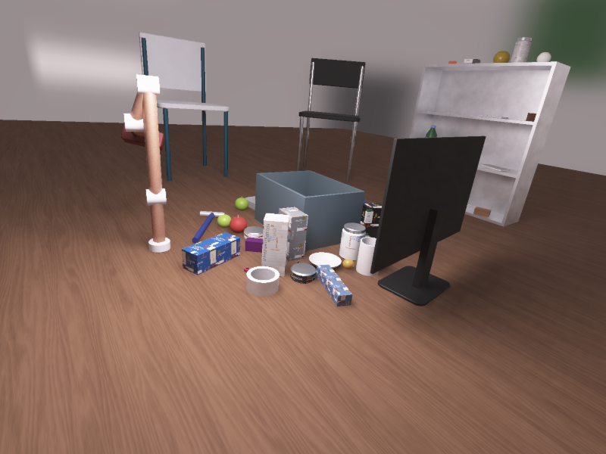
Operator: distance camera the hammer at pixel x=206, y=224
Answer in inches.
Robot: 56.0 inches
Operator: Straight-line distance, the hammer at pixel x=206, y=224 to the spot at x=508, y=292 (inches)?
Robot: 46.0 inches
Operator: How far does the camera sit from the spot at x=329, y=227 (inches)?
Robot: 52.7 inches
